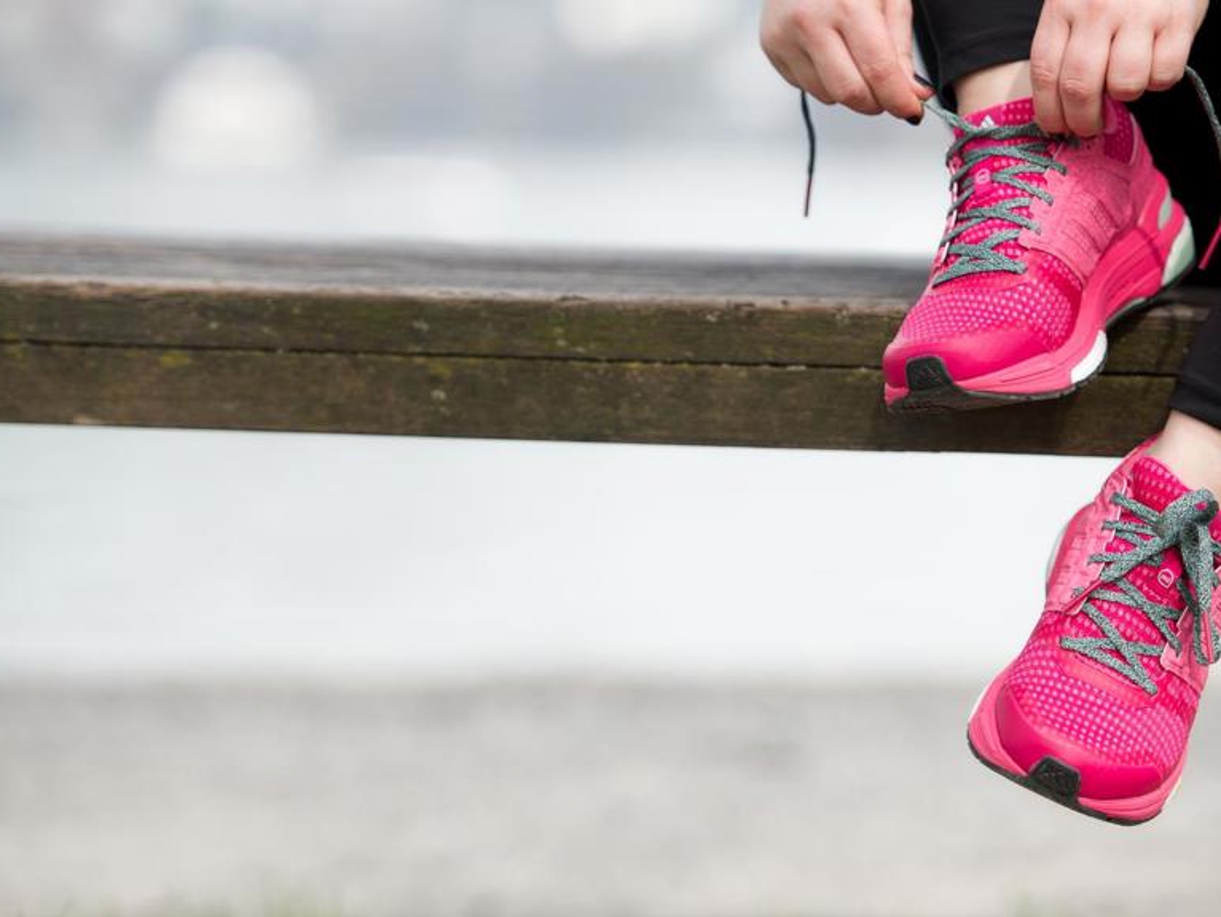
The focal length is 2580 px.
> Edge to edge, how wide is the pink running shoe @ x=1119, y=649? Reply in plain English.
I'd put it at 0.10 m.
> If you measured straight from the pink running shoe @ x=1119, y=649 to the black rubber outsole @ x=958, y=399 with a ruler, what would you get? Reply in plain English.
About 0.17 m, straight-line.
